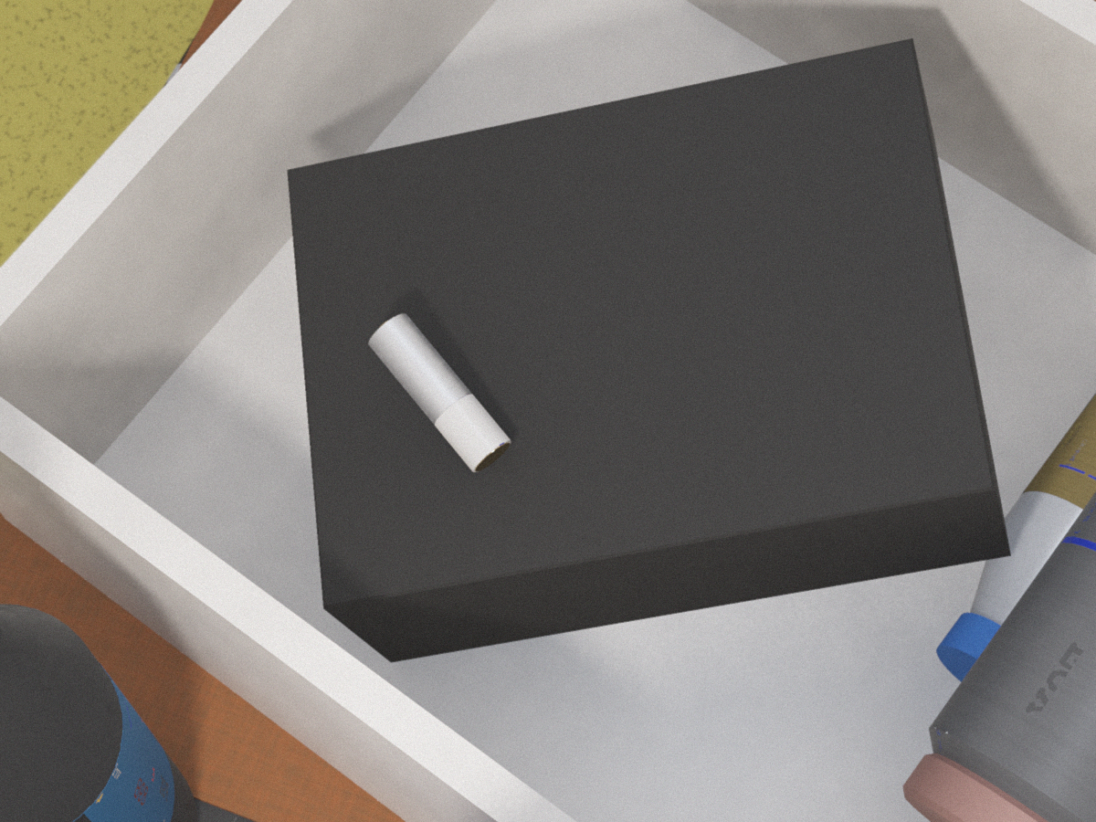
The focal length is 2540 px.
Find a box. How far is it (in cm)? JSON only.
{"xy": [645, 359], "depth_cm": 74.4}
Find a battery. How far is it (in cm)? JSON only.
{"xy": [439, 393], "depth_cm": 73.5}
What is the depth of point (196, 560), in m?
0.699
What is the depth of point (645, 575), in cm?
74.8
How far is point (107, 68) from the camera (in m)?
1.855
